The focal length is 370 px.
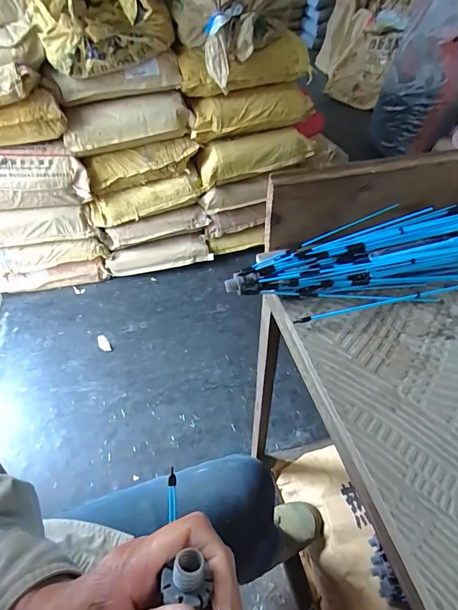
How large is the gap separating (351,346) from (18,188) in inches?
45.84

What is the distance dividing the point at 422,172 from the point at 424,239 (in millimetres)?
87

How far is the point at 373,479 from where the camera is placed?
0.938 ft

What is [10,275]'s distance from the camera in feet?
4.509

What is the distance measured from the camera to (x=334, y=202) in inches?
17.41

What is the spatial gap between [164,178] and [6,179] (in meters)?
0.490

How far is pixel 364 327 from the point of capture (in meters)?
0.386

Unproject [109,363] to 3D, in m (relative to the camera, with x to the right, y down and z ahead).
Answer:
(-0.404, 0.196, 1.255)

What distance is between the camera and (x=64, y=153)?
46.02 inches

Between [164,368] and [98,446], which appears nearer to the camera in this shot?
[98,446]

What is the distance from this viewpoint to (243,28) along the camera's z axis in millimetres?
1043

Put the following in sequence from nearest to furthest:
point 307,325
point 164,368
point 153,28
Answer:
point 307,325 → point 153,28 → point 164,368

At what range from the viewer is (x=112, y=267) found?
145.4 centimetres

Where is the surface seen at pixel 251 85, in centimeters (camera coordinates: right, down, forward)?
(7.2, -70.9, 120.6)

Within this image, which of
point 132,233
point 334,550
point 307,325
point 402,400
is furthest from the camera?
point 132,233

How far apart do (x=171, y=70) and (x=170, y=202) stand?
1.350ft

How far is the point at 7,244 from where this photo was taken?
1.276 meters

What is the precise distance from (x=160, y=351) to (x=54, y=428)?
39.2cm

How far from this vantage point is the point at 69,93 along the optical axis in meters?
1.118

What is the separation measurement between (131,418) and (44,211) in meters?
0.746

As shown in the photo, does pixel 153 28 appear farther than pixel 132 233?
No

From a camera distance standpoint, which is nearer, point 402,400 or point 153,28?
point 402,400

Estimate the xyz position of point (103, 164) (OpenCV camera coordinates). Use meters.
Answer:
(-0.413, -0.462, 1.226)
